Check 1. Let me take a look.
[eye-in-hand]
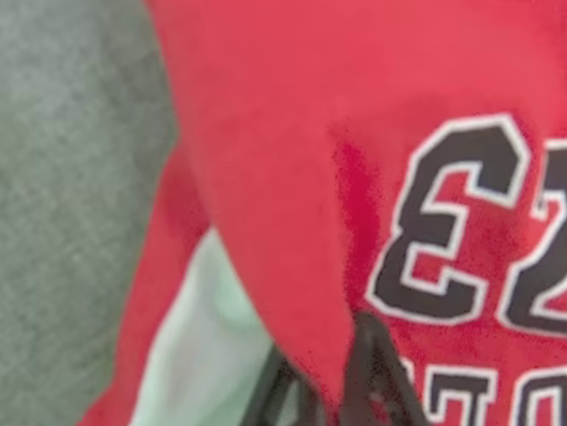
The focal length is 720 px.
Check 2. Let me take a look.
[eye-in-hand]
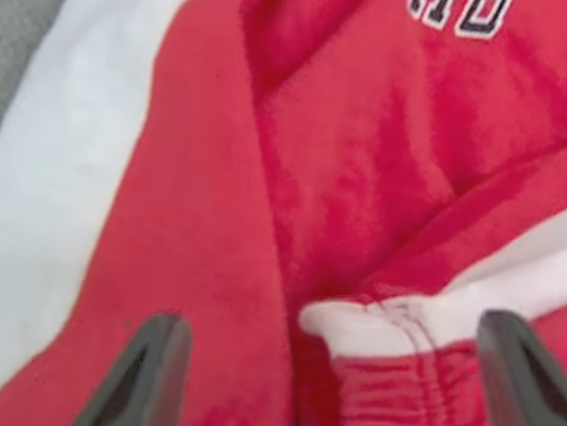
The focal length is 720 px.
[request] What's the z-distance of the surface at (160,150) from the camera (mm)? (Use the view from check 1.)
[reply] Depth: 108 millimetres.
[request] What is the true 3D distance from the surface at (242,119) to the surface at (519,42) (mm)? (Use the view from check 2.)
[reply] Around 70 millimetres, point to point.
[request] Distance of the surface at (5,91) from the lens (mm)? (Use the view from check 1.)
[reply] Close to 104 millimetres.
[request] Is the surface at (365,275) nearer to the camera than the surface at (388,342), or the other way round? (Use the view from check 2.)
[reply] The surface at (388,342) sits closer.
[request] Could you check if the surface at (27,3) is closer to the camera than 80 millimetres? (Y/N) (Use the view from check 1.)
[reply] N.
